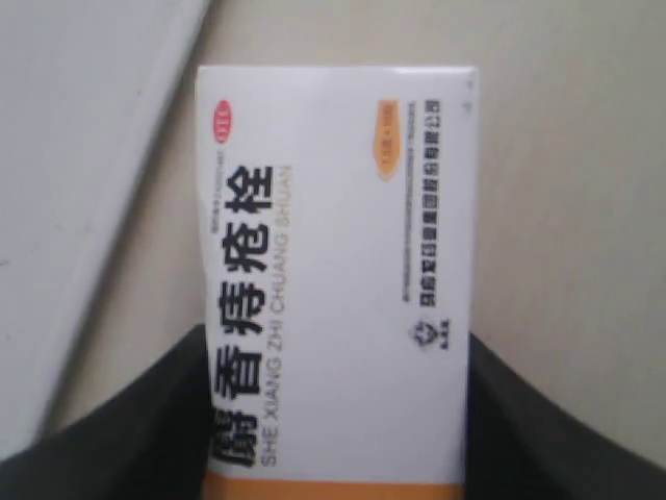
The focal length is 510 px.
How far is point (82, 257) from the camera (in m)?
0.14
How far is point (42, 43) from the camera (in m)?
0.15
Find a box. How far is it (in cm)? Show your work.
Position in the image: (333, 240)
Edge pixels: (206, 282), (471, 282)
Size in the image = 471 - 206 = 265 px
Actual size ≈ 4.5 cm
Depth = focal length * actual size / size in the image = 510 * 4.5 / 265 = 8.7 cm
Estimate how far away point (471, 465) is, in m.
0.07
